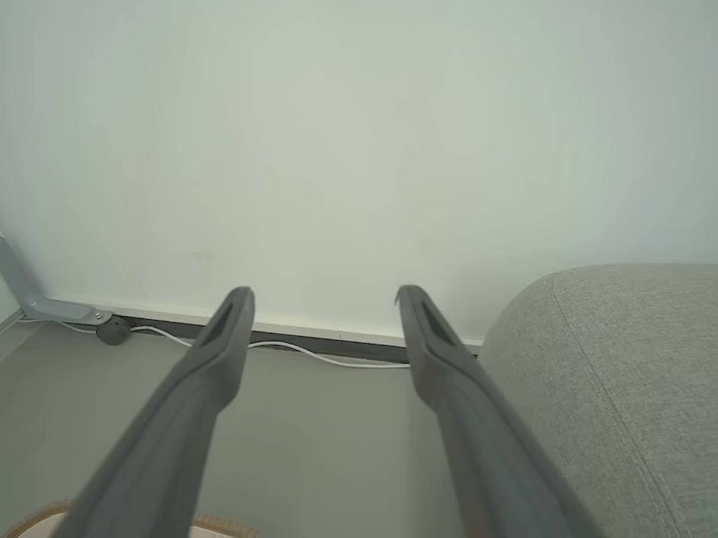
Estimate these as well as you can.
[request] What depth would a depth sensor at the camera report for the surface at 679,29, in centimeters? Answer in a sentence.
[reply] The camera depth at the surface at 679,29 is 36.1 cm.
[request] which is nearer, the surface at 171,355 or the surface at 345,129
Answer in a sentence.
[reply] Between the surface at 345,129 and the surface at 171,355, the nearer to the camera turns out to be the surface at 345,129.
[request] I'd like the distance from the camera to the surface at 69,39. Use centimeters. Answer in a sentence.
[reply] The estimated depth of the surface at 69,39 from the camera is 40.5 cm.
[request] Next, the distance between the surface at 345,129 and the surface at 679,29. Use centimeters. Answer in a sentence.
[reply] The vector from the surface at 345,129 to the surface at 679,29 has a length of 32.8 cm.
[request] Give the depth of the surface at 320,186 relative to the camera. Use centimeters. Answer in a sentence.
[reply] From where the picture was taken, the surface at 320,186 is about 48.8 cm away.
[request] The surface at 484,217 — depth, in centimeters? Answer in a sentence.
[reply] Judging by eye, the surface at 484,217 is 49.3 cm from the camera.
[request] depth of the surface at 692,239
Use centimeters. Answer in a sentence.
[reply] Seen from the camera, the surface at 692,239 lies at a depth of 48.0 cm.
